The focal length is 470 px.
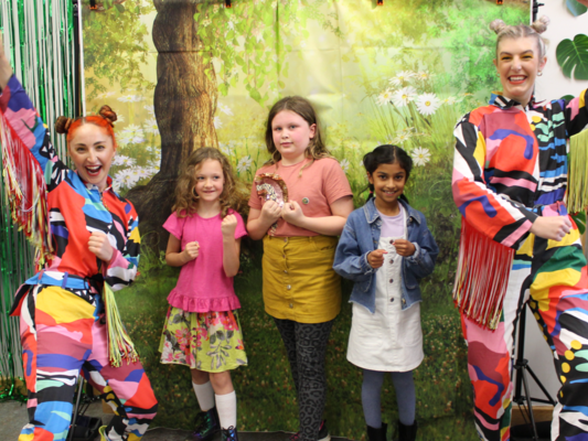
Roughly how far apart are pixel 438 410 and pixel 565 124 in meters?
1.55

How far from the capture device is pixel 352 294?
7.18ft

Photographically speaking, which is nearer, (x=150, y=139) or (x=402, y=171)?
(x=402, y=171)

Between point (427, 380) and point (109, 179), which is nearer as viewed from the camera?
point (109, 179)

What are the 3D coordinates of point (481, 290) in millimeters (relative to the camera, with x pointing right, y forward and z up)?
(742, 1862, -277)

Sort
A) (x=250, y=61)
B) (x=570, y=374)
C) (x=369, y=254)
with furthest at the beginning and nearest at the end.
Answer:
(x=250, y=61) > (x=369, y=254) > (x=570, y=374)

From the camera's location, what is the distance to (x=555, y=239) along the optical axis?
1.58m

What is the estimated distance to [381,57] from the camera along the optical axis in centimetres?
236

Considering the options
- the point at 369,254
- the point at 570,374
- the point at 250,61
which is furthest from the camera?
the point at 250,61

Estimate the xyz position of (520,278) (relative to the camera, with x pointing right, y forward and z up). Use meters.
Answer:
(0.85, 1.78, -0.22)

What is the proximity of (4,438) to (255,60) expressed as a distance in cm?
244

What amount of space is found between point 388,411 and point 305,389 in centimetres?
56

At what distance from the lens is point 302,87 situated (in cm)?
242

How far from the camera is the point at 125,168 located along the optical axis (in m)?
2.61

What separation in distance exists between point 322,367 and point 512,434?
3.58ft

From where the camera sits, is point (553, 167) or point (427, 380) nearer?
point (553, 167)

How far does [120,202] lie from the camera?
6.95 feet

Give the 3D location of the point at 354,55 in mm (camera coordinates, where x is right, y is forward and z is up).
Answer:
(306, 2375, 831)

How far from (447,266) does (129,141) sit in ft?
5.99

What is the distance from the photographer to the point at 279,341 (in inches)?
103

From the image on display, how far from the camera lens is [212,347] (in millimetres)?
2325

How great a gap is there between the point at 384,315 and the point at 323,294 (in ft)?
1.00

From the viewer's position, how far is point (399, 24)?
235 cm
